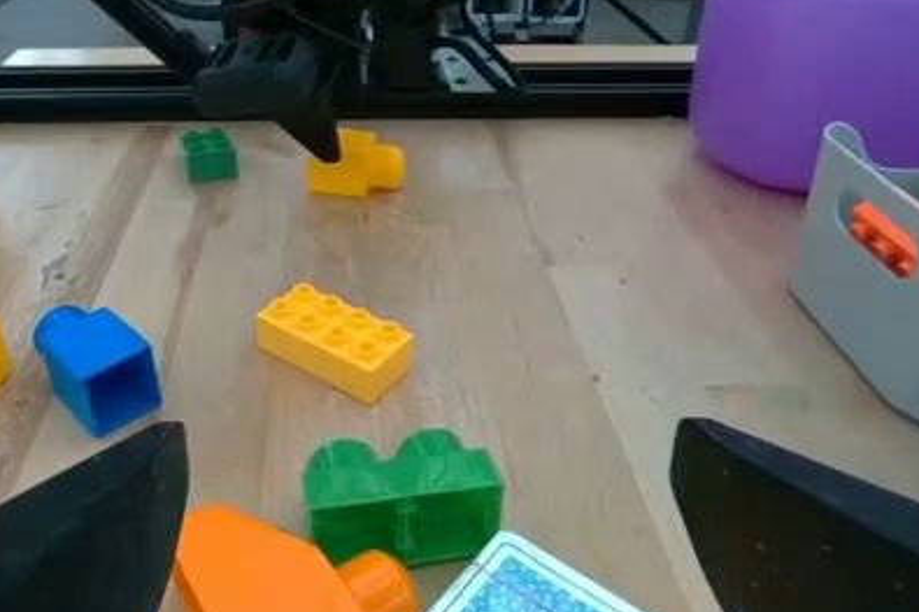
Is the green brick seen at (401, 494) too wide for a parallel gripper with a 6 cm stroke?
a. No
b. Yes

a. No

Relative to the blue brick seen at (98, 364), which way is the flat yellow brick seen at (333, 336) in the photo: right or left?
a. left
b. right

b. right

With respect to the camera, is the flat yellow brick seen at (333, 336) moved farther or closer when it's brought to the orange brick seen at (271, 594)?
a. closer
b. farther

a. closer

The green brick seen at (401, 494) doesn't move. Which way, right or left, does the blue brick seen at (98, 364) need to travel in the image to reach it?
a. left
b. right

b. right

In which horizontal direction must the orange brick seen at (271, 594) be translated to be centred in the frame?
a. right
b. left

a. right

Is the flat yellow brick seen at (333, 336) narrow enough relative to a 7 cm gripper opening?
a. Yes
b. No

a. Yes

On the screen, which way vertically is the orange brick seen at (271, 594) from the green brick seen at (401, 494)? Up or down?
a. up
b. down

b. down

